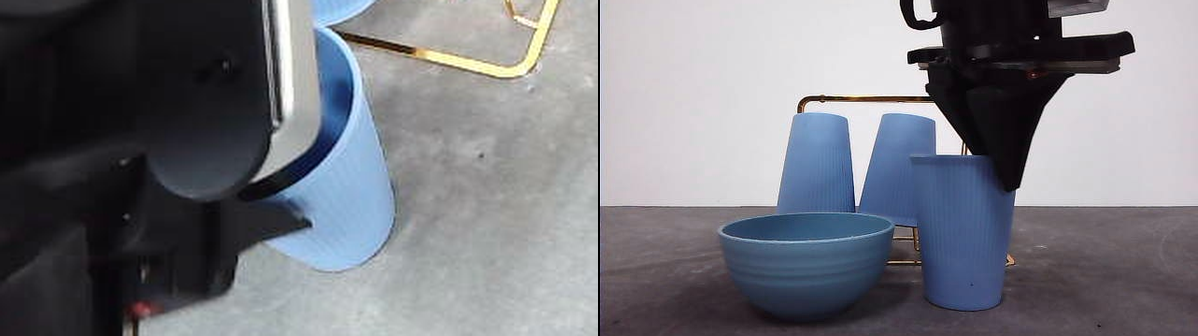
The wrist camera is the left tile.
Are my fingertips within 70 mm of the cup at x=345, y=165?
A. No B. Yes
A
